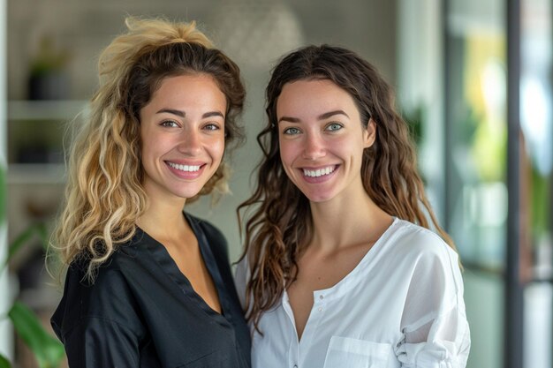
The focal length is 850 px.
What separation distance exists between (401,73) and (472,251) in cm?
149

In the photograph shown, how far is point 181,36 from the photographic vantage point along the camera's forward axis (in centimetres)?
211

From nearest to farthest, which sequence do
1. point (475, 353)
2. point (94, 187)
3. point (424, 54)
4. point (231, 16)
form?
point (94, 187) < point (231, 16) < point (475, 353) < point (424, 54)

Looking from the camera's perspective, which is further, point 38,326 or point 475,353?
point 475,353

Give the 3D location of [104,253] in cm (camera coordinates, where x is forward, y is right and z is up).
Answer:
(191, -39, -16)

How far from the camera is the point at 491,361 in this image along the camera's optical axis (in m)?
4.23

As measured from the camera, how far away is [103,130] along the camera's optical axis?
201 centimetres

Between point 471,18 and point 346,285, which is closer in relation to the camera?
point 346,285

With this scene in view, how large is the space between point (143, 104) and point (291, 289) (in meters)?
0.59

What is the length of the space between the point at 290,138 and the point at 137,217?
1.37 ft

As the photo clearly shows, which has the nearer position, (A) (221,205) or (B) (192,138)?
(B) (192,138)

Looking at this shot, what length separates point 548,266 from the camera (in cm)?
383

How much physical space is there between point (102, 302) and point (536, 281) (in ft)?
8.24

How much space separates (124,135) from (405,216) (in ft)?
2.43

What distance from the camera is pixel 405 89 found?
5.64 m

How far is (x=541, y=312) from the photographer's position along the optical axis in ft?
12.6

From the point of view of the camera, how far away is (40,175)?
17.8ft

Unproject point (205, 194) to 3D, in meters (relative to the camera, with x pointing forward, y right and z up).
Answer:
(2.42, -0.20, -0.03)

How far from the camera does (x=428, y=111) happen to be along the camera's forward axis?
5.36 meters

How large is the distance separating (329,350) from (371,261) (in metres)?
0.23

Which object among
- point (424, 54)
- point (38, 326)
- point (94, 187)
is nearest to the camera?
point (94, 187)

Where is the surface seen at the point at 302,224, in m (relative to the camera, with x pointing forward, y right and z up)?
(2.29, 0.07, -0.11)

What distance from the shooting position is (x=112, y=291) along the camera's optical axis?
1851 mm
